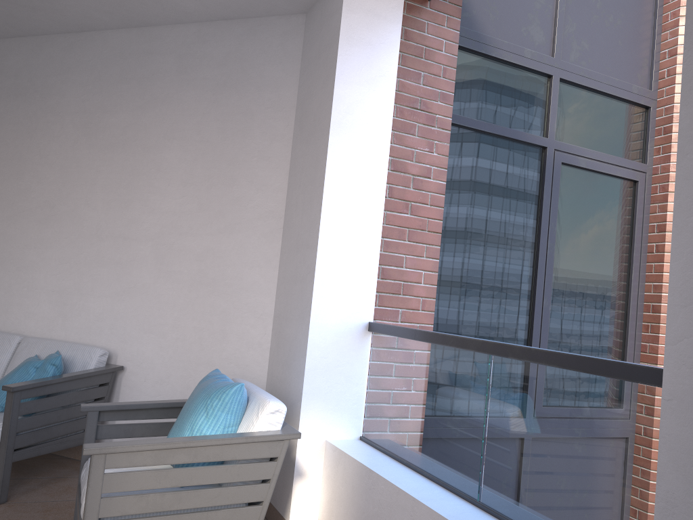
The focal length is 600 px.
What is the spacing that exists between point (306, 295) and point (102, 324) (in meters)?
1.66

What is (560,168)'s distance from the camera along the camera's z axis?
405cm

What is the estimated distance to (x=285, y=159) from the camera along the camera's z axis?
358cm

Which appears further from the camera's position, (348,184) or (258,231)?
(258,231)

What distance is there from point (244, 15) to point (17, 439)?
2745mm

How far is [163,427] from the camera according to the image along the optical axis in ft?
9.62

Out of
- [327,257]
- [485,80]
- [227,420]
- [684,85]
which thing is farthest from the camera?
[485,80]

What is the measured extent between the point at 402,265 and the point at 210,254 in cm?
124

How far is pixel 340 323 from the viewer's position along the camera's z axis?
3.04 metres

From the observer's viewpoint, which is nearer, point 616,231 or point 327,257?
point 327,257

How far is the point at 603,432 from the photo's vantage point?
1.73 meters

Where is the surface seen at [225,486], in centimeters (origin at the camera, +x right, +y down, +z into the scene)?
(-46, 87, 231)

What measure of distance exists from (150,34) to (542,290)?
3122 mm

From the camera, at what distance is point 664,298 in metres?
4.22

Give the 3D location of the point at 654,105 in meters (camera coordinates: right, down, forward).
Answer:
(2.28, -1.14, 4.44)

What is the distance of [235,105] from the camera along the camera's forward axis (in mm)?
3744

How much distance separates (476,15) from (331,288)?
6.83ft

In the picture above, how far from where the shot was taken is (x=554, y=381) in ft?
6.32

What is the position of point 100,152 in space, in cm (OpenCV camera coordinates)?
(-167, -73, 408)

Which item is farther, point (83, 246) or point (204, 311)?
point (83, 246)

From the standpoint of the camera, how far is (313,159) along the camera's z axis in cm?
321

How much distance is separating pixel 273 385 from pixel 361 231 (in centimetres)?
101

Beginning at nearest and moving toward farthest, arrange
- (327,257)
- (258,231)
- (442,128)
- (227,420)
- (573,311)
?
(227,420) → (327,257) → (442,128) → (258,231) → (573,311)
